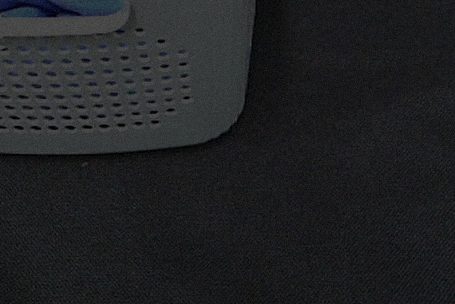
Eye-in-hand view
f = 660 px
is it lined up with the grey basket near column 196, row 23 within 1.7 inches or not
Yes.
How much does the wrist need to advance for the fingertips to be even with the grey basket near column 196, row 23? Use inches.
~8.8 inches.
